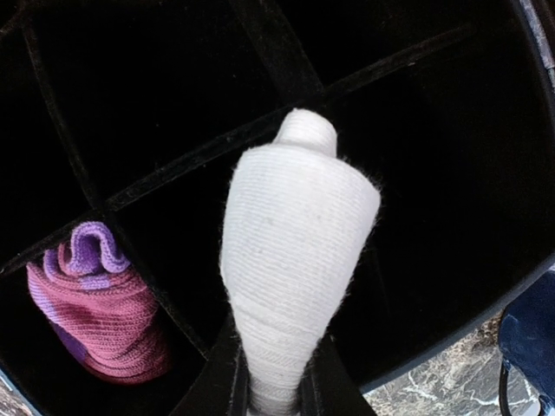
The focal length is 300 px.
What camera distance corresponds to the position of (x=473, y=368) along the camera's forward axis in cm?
18.6

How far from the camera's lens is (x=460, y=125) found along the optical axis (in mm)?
114

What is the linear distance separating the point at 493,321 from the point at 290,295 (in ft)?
0.714

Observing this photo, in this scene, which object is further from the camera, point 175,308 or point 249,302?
point 175,308

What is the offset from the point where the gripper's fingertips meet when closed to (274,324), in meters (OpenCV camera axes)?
(0.000, -0.004, -0.017)

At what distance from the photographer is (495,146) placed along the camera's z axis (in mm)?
96

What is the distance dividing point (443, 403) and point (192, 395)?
266mm

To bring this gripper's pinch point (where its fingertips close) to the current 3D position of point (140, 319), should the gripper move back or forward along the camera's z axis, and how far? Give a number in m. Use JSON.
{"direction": "forward", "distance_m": 0.027}

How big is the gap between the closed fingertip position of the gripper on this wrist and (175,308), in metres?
0.035

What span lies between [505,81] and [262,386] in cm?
12.7

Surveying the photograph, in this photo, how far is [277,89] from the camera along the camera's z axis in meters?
0.126

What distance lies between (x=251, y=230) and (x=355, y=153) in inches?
3.65

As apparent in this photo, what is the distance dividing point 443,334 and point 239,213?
7.8cm

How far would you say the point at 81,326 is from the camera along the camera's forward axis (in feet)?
0.318

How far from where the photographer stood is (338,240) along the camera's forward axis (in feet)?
0.213

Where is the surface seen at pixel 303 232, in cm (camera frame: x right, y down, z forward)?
(0.8, 0.5, 6.3)

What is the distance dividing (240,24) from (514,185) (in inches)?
5.43

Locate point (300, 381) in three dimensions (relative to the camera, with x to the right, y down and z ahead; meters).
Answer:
(0.008, 0.041, 0.062)

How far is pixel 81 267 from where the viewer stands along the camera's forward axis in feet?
0.269

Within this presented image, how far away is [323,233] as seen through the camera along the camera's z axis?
0.064 metres

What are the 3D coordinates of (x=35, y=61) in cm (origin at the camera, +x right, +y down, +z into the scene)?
(-7.9, -5.0, 7.1)

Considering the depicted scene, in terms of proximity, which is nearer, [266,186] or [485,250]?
[266,186]

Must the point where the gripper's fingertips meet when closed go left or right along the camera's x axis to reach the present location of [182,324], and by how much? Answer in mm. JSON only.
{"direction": "left", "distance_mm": 31}

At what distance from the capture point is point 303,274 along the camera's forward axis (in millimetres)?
63
